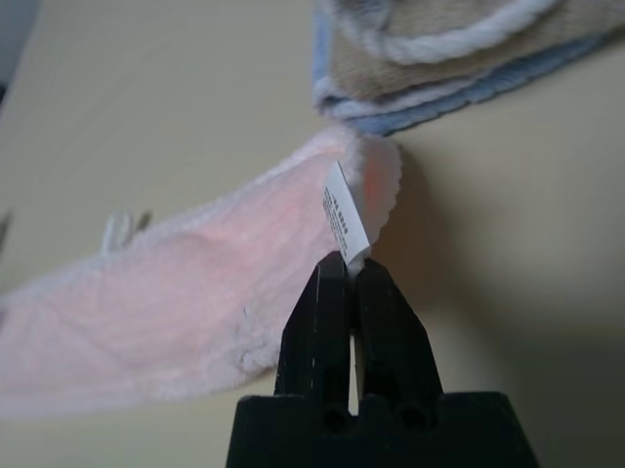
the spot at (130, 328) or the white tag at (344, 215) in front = white tag at (344, 215)
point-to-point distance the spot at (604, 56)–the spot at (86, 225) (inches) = 15.9
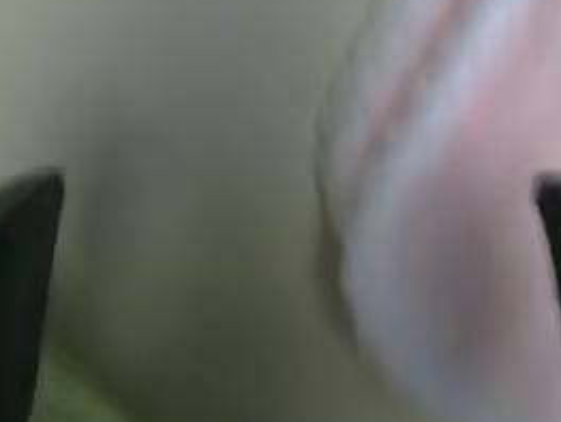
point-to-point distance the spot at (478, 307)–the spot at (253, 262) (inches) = 2.0
